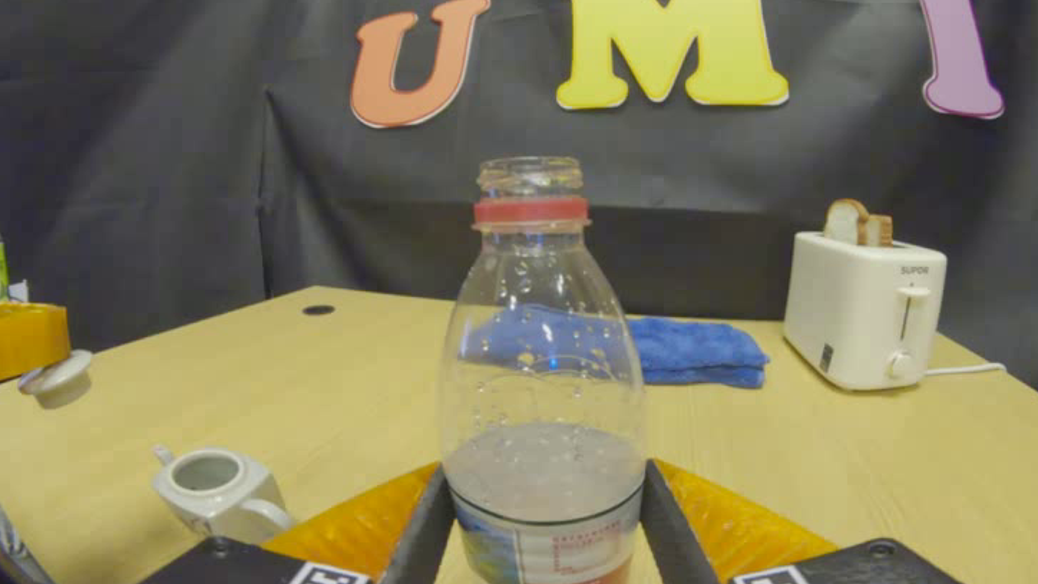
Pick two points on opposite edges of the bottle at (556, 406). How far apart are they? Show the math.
True size ≈ 5.6 cm
Edges: (437, 409), (642, 405)
Size in the image = sqrt((642 - 437)^2 + (409 - 405)^2) = 205 px
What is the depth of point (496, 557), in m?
0.122
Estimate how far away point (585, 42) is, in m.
0.675
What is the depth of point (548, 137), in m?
0.733
